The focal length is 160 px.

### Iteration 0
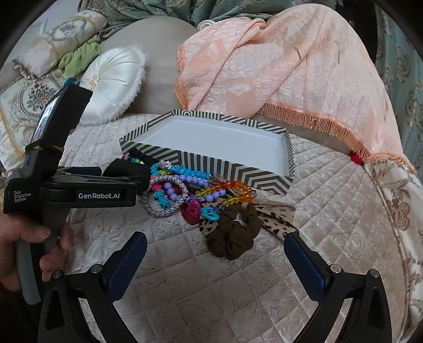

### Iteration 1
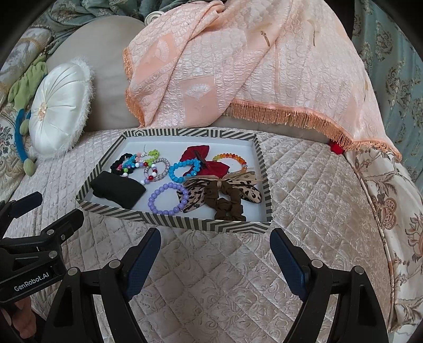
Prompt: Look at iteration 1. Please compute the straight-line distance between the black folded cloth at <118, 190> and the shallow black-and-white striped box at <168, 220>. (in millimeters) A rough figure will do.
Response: approx. 111 mm

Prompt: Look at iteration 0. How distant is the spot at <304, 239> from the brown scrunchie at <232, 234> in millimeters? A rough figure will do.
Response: approx. 105 mm

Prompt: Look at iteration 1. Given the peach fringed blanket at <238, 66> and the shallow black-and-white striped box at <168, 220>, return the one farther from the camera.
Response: the peach fringed blanket

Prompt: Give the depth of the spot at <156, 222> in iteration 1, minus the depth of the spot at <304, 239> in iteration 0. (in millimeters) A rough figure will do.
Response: 48 mm

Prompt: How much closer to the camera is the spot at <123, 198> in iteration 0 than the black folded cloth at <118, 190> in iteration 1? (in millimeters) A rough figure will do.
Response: 124 mm

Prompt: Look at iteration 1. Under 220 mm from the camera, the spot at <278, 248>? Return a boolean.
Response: true

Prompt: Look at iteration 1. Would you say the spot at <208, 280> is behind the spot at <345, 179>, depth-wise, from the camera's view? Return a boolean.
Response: false

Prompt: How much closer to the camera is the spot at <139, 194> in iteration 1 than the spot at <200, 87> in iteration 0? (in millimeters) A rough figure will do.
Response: 212 mm

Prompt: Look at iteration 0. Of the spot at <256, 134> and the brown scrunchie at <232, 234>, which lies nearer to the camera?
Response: the brown scrunchie at <232, 234>

